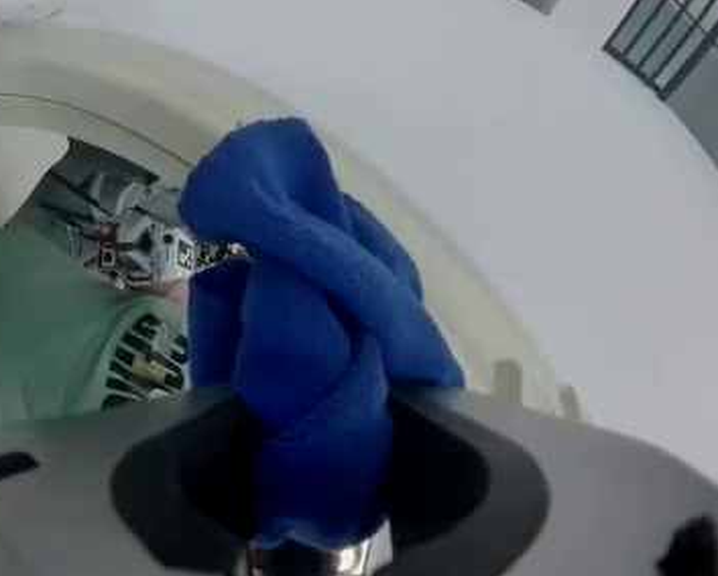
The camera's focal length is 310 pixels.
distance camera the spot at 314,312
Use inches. approximately 3.4 in
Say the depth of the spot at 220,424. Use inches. approximately 2.9 in
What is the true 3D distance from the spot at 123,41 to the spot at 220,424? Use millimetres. approximately 214 mm
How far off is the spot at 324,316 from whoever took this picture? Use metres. approximately 0.088 m
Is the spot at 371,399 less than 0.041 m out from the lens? no
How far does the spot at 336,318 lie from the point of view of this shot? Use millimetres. approximately 92 mm
